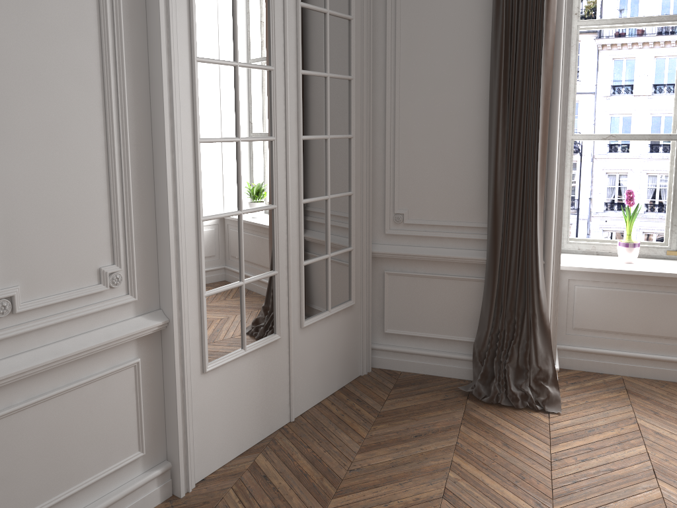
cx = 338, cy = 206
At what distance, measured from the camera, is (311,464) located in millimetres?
2730

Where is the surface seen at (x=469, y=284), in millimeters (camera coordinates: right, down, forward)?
(802, 474, 3573)

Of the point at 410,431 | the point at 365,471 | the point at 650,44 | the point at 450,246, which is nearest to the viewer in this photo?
the point at 365,471

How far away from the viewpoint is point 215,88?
2.51 meters

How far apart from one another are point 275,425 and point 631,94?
5362mm

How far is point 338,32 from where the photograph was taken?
3.23m

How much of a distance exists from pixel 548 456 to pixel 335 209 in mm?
1649

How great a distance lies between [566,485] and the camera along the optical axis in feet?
8.39

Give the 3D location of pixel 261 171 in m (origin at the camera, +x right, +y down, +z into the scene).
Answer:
(-0.37, -0.17, 2.79)

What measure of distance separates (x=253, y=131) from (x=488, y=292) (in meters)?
1.69

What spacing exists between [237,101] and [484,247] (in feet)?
5.80

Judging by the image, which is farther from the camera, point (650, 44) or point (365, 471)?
point (650, 44)

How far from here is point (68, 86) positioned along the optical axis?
6.61 ft

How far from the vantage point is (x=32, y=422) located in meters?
1.98

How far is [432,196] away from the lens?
11.8 feet

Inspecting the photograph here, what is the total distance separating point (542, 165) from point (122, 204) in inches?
86.8

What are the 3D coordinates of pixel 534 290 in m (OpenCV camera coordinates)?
(1.11, 0.47, 3.32)

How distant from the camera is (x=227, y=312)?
8.76ft

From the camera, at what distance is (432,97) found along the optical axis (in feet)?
11.5

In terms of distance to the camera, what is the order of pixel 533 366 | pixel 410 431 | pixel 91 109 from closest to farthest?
1. pixel 91 109
2. pixel 410 431
3. pixel 533 366

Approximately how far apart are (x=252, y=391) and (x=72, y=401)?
0.94 metres

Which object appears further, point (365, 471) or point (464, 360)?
point (464, 360)
